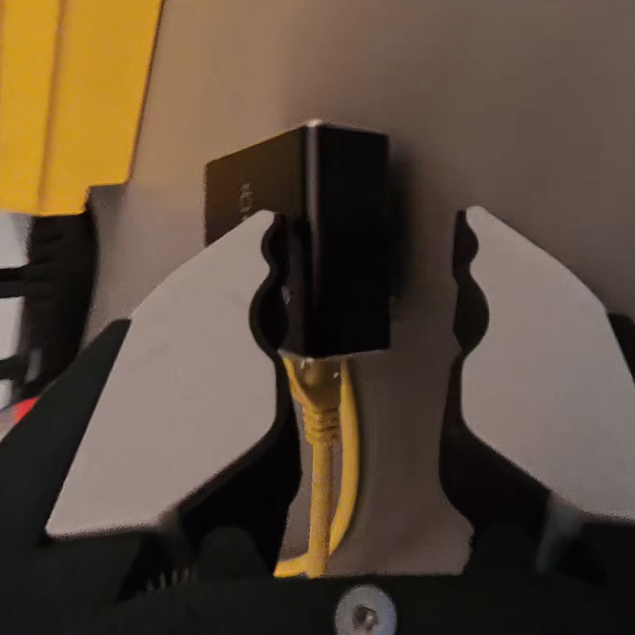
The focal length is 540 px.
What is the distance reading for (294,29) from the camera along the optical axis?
0.665 feet

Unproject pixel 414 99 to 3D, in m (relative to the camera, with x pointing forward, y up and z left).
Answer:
(0.159, 0.070, -0.032)

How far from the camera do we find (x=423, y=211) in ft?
0.535

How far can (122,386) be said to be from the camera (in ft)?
0.282

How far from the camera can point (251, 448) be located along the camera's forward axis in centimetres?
7.5

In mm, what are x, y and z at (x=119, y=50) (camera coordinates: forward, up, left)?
(299, 154, 109)

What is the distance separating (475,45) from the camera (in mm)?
138

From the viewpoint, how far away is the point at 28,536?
6.9cm

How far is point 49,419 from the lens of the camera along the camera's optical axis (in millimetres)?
82

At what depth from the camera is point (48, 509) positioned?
71 millimetres

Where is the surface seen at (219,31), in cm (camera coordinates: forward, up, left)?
(24.7, 14.0, 4.5)

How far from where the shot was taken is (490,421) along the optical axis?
7.5 cm
